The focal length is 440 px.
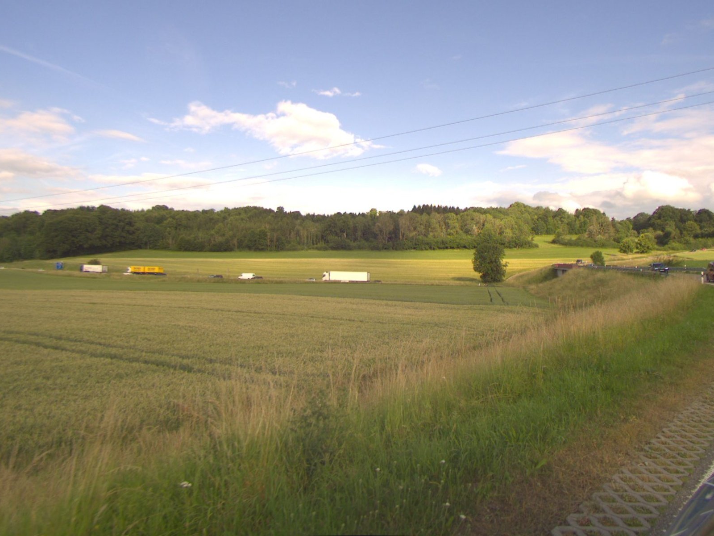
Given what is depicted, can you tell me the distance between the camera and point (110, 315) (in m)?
36.4

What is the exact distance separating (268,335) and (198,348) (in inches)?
226

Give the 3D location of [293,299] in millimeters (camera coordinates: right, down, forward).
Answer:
(-9235, 4416, 64533)

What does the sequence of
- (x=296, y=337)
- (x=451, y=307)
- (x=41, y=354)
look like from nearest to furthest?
(x=41, y=354), (x=296, y=337), (x=451, y=307)

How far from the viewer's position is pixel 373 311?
48.8 meters

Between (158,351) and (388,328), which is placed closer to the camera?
(158,351)

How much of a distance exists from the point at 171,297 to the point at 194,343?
42.3 metres

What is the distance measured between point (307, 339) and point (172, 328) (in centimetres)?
925

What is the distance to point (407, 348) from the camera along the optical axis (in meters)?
26.4

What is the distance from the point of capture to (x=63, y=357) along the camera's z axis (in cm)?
2038

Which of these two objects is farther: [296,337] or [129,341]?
[296,337]

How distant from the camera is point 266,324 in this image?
3406cm

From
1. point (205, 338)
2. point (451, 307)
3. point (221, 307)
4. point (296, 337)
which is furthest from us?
point (451, 307)

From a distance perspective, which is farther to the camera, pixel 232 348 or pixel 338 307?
pixel 338 307

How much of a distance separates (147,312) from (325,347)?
21.4 metres

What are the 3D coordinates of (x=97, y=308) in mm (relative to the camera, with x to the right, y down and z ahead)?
(-24943, 3741, 42920)

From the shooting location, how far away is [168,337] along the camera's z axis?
87.8ft

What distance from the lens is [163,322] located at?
110ft

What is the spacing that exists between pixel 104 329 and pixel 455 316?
32.5 metres

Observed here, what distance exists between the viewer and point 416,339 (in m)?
29.5

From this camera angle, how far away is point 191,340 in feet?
85.4

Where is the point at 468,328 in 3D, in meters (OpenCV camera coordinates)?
(9.15, 4.78, 36.13)

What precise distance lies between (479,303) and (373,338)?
36507 mm
